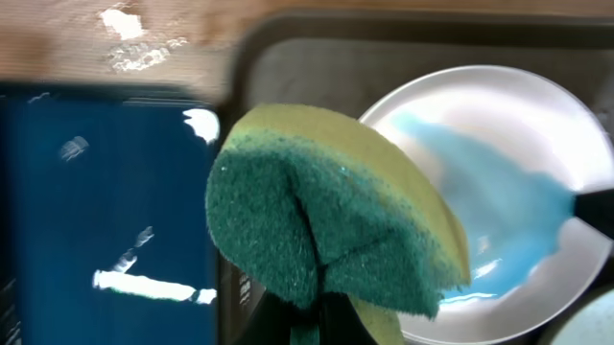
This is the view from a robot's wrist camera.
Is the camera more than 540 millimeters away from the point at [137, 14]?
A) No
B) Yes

A) No

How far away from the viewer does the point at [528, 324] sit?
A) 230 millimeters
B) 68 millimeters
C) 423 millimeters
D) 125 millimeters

A) 230 millimeters

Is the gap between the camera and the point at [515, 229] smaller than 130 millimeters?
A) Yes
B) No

B) No

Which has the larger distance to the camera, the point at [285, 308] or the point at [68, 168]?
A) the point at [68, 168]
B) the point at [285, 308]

A) the point at [68, 168]

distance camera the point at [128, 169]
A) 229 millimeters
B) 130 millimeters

A) 229 millimeters

